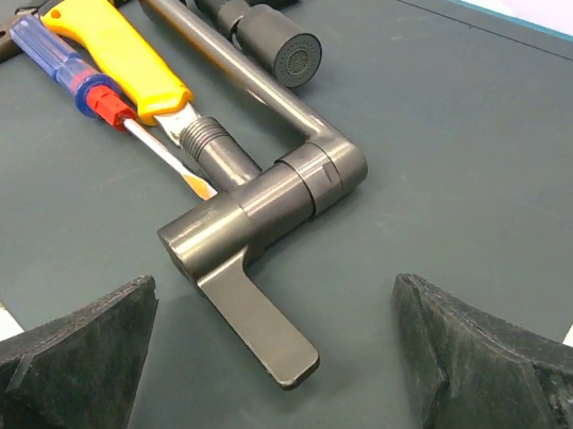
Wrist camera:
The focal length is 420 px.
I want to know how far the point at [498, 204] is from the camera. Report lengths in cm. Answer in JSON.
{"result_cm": 17}
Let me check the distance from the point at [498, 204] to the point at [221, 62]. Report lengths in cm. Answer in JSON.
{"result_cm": 15}
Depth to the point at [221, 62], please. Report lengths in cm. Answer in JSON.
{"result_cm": 21}
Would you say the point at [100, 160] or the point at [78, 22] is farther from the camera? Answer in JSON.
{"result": "point at [78, 22]"}
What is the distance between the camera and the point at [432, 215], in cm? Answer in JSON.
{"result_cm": 17}
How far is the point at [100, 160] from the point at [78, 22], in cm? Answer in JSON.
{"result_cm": 10}
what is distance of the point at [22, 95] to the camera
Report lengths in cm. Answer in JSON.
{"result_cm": 25}
